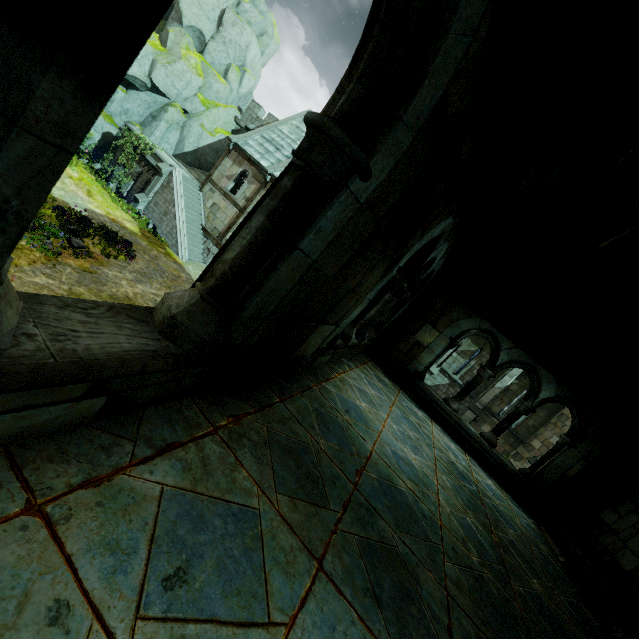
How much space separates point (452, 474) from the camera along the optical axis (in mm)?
4551

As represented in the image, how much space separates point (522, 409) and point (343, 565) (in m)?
6.22

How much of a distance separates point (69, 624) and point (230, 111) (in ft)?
107

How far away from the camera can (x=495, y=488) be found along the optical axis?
5.84 meters

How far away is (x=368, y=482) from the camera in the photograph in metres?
2.60

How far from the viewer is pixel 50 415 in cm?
111

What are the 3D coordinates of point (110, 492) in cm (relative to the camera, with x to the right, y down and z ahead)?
(-76, 63, 116)

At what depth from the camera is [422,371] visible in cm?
705

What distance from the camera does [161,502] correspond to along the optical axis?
4.15 feet

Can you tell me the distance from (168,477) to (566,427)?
76.8 feet

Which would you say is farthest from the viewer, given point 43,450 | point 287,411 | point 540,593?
point 540,593

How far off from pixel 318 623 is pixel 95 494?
40.8 inches

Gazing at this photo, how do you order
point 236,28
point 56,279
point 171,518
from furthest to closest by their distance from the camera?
1. point 236,28
2. point 56,279
3. point 171,518

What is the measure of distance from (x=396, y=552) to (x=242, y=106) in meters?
34.7

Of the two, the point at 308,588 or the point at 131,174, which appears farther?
the point at 131,174

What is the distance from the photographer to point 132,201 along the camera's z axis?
21516 millimetres

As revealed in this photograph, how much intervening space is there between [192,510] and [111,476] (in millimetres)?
348

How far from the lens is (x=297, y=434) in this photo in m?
2.40

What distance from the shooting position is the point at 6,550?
862 millimetres

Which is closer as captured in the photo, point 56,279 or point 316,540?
point 316,540

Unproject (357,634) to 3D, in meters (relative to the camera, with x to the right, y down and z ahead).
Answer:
(0.17, 1.40, 1.42)

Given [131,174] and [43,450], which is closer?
[43,450]

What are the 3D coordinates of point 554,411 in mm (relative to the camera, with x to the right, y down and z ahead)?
(14328, 5628, 19469)
